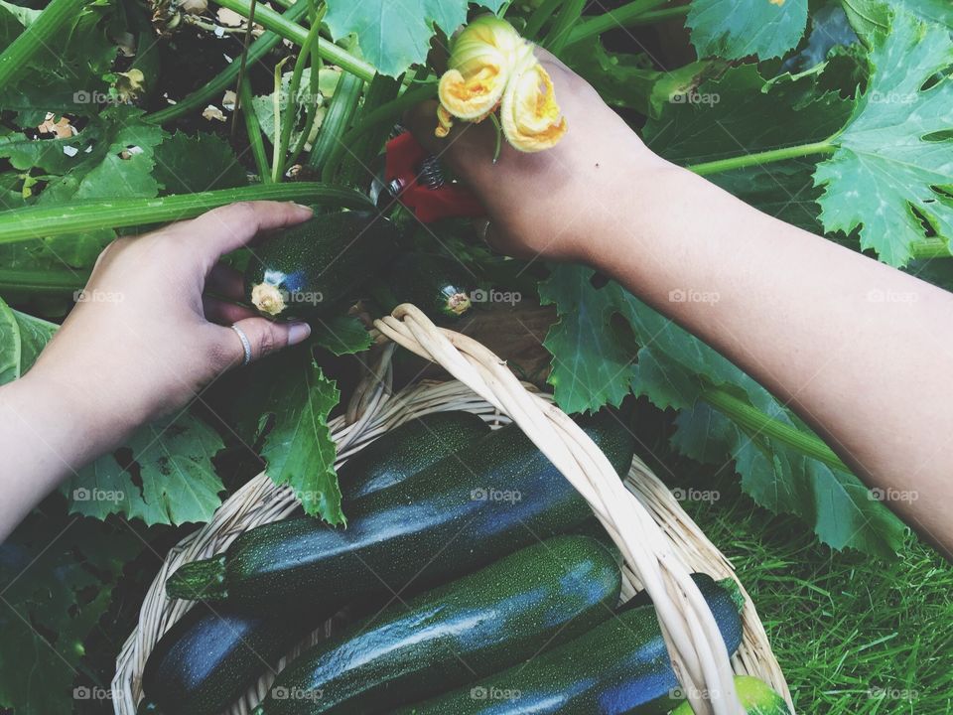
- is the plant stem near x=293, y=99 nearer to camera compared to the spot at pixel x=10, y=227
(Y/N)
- N
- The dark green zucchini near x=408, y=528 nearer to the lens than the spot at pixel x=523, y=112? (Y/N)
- N
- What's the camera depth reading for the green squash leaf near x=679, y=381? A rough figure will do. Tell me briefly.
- The camera is 81 cm from the green squash leaf near x=679, y=381.
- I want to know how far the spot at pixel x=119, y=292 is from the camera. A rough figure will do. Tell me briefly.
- The camera is 68 cm from the spot at pixel x=119, y=292.
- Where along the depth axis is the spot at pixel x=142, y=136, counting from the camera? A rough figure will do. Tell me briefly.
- 81 cm.
